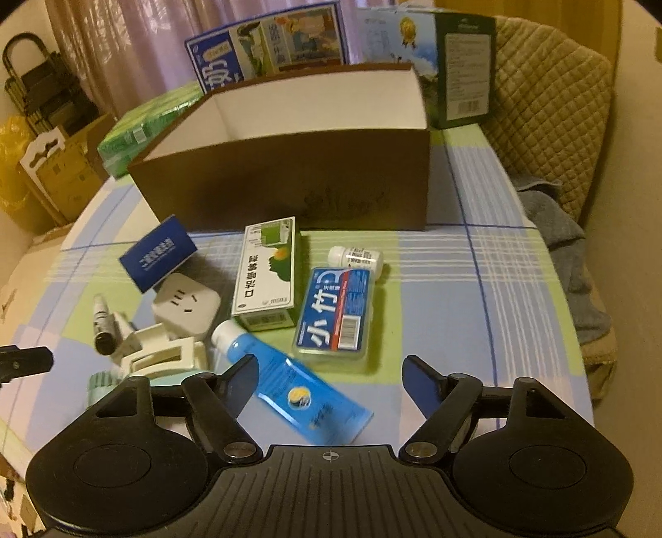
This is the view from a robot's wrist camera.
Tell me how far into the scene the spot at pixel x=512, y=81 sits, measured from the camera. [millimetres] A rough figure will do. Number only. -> 443
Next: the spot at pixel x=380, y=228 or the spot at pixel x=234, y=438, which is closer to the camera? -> spot at pixel x=234, y=438
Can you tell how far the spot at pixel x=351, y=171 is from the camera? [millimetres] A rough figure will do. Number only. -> 265
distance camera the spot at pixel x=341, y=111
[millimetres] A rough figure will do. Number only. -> 436
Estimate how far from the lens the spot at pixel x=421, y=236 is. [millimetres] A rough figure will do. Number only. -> 308
